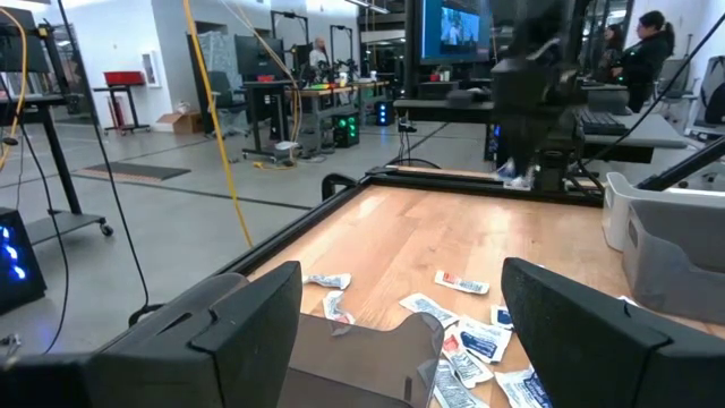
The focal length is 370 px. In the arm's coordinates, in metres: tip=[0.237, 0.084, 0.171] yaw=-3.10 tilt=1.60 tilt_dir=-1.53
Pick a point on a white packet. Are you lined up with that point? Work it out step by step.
White packet: pixel (419, 304)
Where the gripper would land if lowered vertically: below the image
Gap right in the image ≈ 0.043 m
Gap up in the image ≈ 0.245 m
Image right, in the arm's axes = (cos(yaw), sin(yaw)) = (cos(-3.10), sin(-3.10)) = (-0.999, -0.042)
Image up, in the arm's axes = (-sin(yaw), cos(yaw)) = (0.042, -0.999)
Move = gap right * image right + gap up * image up = 0.043 * (-0.999, -0.042) + 0.245 * (0.042, -0.999) = (-0.033, -0.247) m
Goal = tip + move = (0.237, 0.084) + (-0.033, -0.247) = (0.204, -0.163) m
Distance to move = sqrt((-0.033)^2 + (-0.247)^2) = 0.249 m
Lined up (within 0.02 m)? 0.249 >= 0.02, so no
